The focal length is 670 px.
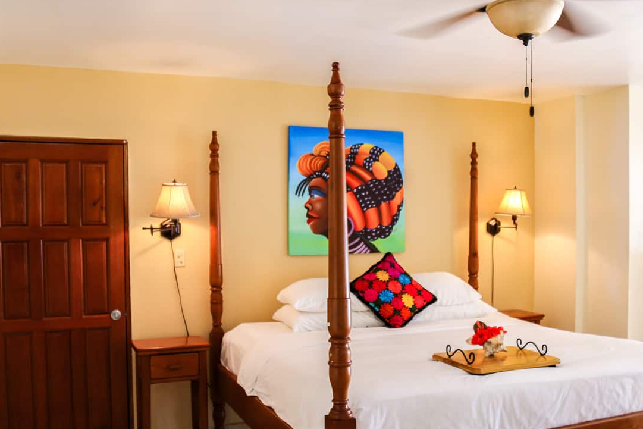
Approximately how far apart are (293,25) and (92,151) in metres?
1.67

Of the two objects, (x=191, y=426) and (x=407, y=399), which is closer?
(x=407, y=399)

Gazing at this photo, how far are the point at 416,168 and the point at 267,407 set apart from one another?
2.37 m

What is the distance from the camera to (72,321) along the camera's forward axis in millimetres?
4173

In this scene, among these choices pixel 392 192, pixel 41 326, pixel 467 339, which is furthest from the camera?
pixel 392 192

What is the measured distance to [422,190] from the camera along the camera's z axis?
5053 mm

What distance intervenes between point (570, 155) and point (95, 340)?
143 inches

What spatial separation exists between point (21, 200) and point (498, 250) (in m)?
3.43

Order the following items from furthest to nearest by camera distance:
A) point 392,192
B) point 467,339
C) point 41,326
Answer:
point 392,192 > point 41,326 > point 467,339

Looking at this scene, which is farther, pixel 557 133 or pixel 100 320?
pixel 557 133

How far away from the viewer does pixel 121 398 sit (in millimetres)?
4269

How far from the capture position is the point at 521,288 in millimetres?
5394

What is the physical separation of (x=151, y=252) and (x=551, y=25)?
9.50 feet

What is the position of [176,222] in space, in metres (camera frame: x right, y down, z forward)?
(-0.92, 0.05, 4.35)

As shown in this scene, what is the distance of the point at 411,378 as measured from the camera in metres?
2.84

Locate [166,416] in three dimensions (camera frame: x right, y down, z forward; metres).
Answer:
(-1.00, 1.30, 4.35)

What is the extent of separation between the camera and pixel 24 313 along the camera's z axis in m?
4.10

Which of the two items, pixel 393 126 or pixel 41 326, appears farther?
pixel 393 126

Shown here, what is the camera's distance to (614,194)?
4.75 metres

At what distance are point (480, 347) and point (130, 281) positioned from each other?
2207mm

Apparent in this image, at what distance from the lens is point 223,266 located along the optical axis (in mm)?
4491

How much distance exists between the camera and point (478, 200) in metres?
5.22

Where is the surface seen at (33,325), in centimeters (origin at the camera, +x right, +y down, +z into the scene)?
(-172, 67, 411)
